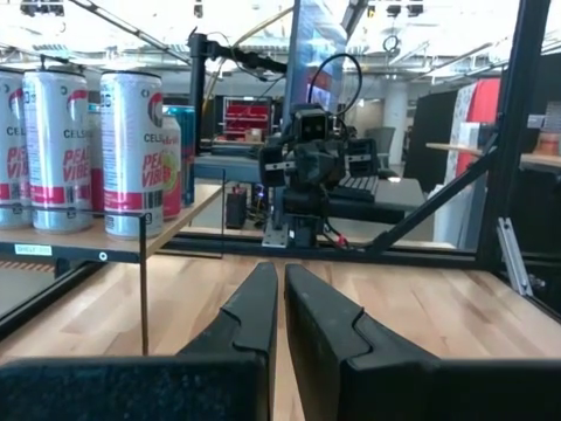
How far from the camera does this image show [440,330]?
526 mm

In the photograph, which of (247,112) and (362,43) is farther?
(247,112)

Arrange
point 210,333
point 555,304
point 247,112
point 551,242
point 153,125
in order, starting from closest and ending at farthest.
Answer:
point 210,333
point 153,125
point 555,304
point 551,242
point 247,112

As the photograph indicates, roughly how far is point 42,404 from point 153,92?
1.119 feet

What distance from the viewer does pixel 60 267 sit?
0.592 meters

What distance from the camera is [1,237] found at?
0.334m

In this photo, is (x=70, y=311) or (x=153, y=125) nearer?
(x=153, y=125)

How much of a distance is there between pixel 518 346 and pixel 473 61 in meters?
4.518

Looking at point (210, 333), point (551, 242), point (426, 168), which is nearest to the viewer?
point (210, 333)

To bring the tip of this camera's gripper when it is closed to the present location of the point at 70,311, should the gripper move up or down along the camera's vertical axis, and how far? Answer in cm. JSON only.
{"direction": "down", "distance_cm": 11.9}

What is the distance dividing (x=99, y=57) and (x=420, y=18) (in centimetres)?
361.8

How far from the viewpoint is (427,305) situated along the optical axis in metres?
0.597

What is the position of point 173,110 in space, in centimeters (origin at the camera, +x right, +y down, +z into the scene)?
(-13.4, -12.4, 46.2)

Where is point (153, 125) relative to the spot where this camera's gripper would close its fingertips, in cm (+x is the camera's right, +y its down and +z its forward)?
(-11.9, -9.9, 23.4)

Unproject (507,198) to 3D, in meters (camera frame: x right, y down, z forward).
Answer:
(0.415, -0.022, 0.729)

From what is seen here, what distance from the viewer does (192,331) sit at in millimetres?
472

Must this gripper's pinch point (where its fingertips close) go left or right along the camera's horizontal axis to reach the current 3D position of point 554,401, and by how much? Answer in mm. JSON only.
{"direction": "right", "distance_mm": 26}

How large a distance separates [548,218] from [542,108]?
2.592 feet

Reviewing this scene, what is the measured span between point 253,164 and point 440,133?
11.490 feet

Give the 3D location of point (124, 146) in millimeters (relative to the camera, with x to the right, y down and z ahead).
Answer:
(-142, -58, 333)

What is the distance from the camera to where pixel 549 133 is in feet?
8.049

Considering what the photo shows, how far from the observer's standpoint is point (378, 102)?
4.506 metres

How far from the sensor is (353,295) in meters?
0.617

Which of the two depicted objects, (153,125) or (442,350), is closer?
(153,125)

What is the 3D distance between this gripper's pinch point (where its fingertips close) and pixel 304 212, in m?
0.650

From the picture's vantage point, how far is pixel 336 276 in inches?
27.20

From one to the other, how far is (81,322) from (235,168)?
76.0 cm
